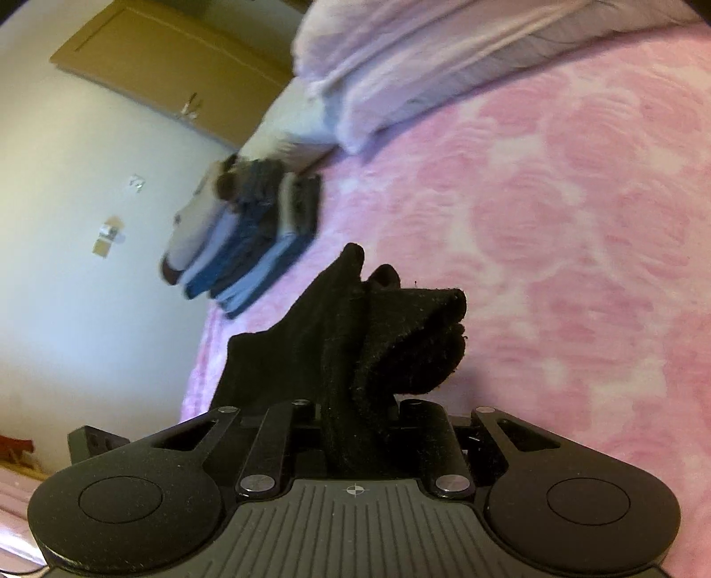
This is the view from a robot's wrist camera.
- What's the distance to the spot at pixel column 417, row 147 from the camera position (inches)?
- 18.9 inches
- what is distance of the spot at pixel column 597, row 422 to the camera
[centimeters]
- 18.3 centimeters
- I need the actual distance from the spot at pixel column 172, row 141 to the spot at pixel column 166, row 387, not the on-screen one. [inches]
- 52.5 inches
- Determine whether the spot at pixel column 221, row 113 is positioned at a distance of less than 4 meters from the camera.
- Yes
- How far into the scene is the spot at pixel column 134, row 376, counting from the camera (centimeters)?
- 135.6 centimeters
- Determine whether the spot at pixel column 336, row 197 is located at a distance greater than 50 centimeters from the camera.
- Yes
